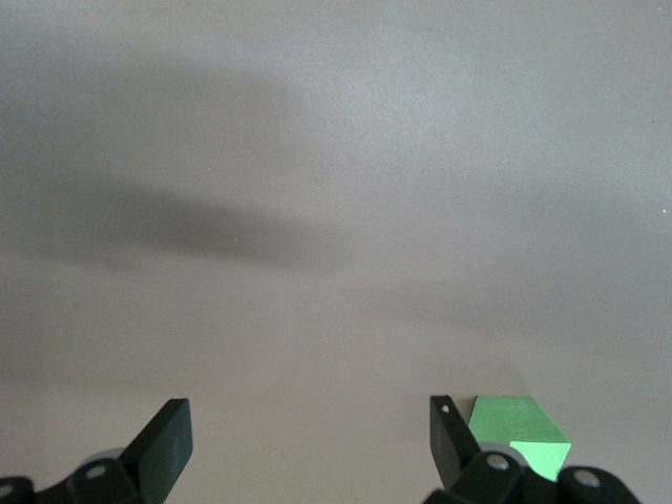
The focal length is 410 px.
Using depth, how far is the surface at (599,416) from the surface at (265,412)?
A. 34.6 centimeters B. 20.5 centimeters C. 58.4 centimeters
A.
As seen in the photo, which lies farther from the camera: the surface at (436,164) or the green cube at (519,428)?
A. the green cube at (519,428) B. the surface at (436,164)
A.
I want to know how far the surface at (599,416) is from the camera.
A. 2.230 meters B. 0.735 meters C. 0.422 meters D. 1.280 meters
C.
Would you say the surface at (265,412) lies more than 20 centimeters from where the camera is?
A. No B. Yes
B.
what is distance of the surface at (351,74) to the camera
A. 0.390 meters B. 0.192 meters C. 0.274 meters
C.
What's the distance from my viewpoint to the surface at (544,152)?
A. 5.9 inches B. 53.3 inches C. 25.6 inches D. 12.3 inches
D.
